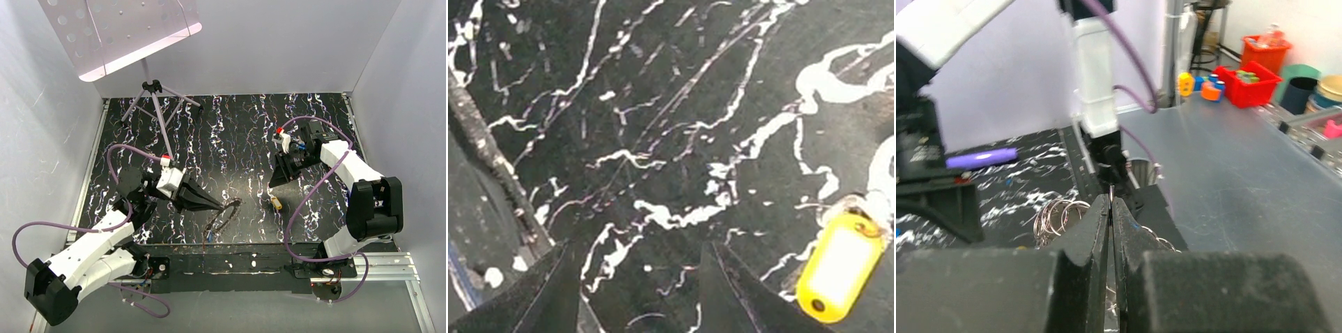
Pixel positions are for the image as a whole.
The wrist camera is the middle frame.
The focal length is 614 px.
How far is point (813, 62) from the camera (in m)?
0.23
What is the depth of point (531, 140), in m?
0.34
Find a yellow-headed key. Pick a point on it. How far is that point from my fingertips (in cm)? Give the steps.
Where the fingertips would meet: pixel (639, 255), depth ≈ 14.9 cm
Yellow-headed key: pixel (841, 266), depth ≈ 23.2 cm
Forward = object depth − fingertip depth = 23.2 − 14.9 = 8.3 cm
Right of the fingertips ≈ 7.6 cm
Down from the fingertips ≈ 1.5 cm
Distance = √(forward² + right² + down²) = √(8.3² + 7.6² + 1.5²) = 11.4 cm
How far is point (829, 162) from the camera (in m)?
0.23
